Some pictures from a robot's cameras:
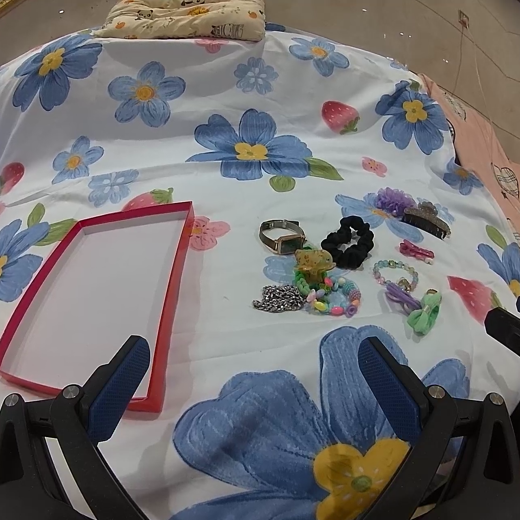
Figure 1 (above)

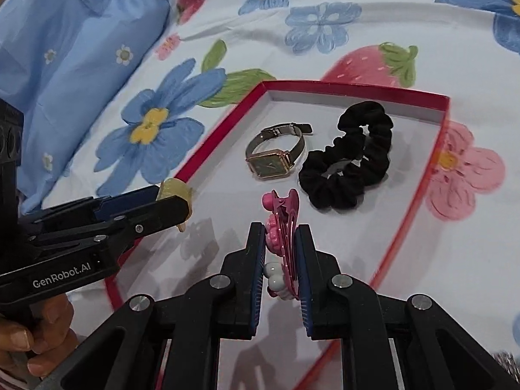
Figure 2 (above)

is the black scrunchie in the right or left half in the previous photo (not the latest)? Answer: right
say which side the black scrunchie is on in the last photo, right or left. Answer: right
